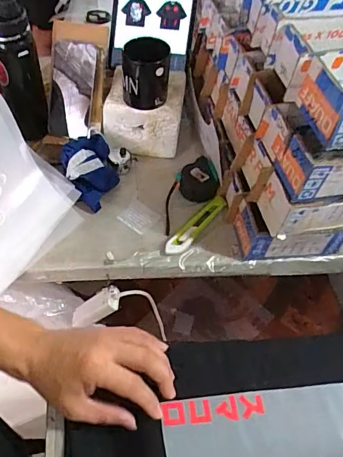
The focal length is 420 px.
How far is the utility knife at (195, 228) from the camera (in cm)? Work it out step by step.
Edge pixels: (224, 198), (167, 255)
Actual size parallel to the image plane ≈ 13.7 cm
Size in the image = √((224 − 167)² + (255 − 198)²) = 81 px
Distance from the camera = focal length × actual size ÷ size in the image = 420 × 13.7 ÷ 81 = 71.0 cm
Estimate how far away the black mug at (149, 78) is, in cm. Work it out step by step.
Edge pixels: (145, 36), (145, 110)
Actual size parallel to the image plane ≈ 13.0 cm
Size in the image = 110 − 36 = 74 px
Distance from the camera = focal length × actual size ÷ size in the image = 420 × 13.0 ÷ 74 = 73.8 cm
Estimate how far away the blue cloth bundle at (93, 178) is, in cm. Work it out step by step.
Edge pixels: (69, 140), (98, 211)
Actual size parallel to the image plane ≈ 13.7 cm
Size in the image = √((98 − 69)² + (211 − 140)²) = 77 px
Distance from the camera = focal length × actual size ÷ size in the image = 420 × 13.7 ÷ 77 = 74.7 cm
